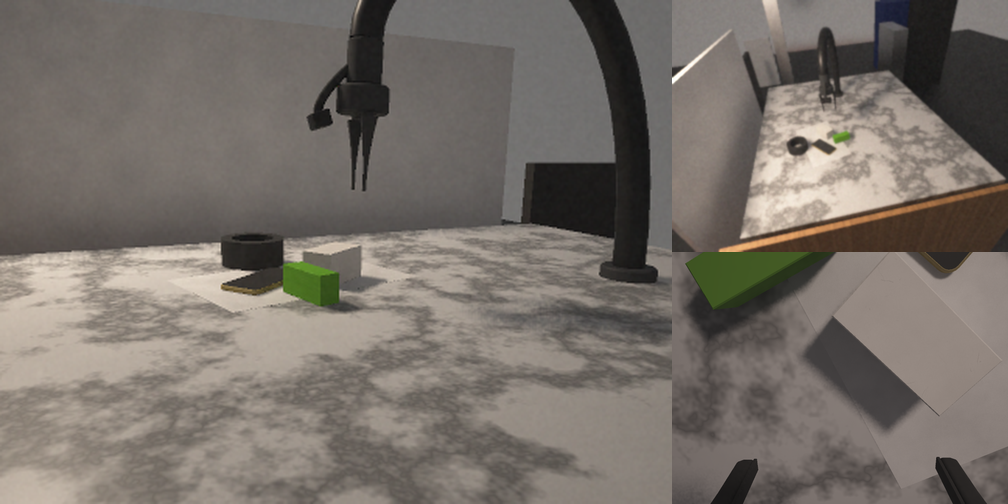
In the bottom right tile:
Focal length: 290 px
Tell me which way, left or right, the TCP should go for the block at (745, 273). Left.
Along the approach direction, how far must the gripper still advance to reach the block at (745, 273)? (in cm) Approximately 11.1 cm.
